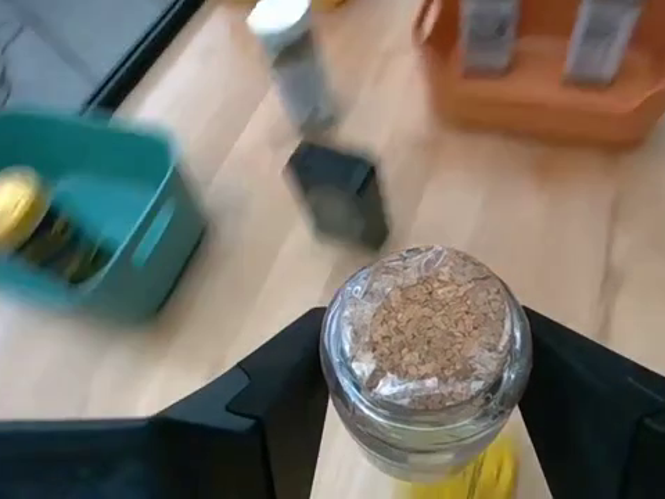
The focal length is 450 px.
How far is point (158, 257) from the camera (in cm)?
31.7
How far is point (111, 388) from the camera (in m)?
0.320
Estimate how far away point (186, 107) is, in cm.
45.8
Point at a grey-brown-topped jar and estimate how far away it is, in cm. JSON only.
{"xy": [427, 333], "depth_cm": 7.7}
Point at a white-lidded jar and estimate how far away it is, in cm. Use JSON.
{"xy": [304, 106], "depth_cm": 38.6}
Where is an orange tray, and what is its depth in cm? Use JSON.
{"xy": [528, 103], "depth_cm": 33.6}
